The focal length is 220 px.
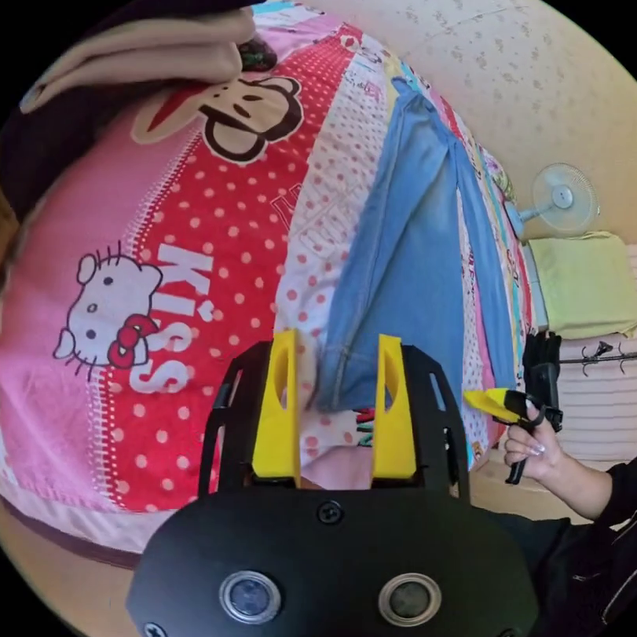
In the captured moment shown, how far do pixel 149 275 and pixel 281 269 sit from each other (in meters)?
0.069

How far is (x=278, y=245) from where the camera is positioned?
12.3 cm

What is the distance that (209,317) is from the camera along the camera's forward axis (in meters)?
0.100

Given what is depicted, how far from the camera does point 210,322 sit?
0.100m

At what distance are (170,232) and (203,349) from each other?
0.197 feet

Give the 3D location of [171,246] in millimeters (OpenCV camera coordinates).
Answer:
(-71, -36, 92)

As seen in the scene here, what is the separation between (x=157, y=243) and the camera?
9.2 centimetres

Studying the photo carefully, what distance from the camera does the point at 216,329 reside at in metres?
0.101

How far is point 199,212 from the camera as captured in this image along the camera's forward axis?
0.330ft

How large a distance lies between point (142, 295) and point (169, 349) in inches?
1.11

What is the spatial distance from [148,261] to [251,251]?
0.053 m

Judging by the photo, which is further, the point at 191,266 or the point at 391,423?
the point at 191,266

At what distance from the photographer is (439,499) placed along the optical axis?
1.56 inches

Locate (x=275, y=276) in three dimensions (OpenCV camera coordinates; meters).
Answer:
(-0.024, -0.023, 0.120)

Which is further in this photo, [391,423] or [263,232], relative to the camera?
[263,232]

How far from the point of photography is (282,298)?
12.1cm

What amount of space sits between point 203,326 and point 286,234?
6.9cm

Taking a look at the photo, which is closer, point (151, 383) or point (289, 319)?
point (151, 383)

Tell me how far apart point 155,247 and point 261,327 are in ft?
0.227

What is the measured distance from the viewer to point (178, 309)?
0.092m

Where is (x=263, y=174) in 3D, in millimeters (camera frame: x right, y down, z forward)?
(-35, -89, 120)
